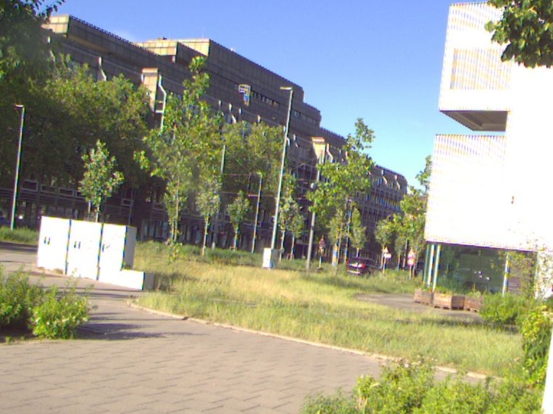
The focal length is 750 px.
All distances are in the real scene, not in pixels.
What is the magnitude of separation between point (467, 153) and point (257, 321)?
82.3ft

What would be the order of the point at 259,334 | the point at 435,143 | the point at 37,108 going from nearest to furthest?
the point at 259,334 < the point at 435,143 < the point at 37,108

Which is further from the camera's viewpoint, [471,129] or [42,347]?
[471,129]

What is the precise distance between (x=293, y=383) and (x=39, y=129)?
6735 cm

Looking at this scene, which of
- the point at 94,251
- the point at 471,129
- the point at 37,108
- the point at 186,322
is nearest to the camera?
the point at 186,322

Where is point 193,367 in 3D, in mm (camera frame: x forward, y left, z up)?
(7830, 844, -1610)

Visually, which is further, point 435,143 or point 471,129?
point 471,129

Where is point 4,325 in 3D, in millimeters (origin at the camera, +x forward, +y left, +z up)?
(8840, 3051, -1321)

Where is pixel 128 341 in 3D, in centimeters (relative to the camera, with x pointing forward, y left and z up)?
(924, 176, -157)

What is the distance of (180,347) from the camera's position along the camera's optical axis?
904 centimetres

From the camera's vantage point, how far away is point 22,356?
7.66 m

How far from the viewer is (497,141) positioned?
3388cm

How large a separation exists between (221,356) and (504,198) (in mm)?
27145

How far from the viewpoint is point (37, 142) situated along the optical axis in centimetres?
7088

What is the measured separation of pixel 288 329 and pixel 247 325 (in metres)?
0.67

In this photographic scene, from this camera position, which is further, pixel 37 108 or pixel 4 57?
pixel 37 108

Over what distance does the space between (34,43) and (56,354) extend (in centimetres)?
375

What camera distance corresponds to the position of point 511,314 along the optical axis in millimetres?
22848

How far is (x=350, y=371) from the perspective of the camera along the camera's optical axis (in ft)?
28.2

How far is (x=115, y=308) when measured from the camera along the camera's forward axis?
12701mm

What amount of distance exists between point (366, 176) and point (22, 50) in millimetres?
29514

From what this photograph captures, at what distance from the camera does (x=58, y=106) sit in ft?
240

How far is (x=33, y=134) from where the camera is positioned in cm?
7799
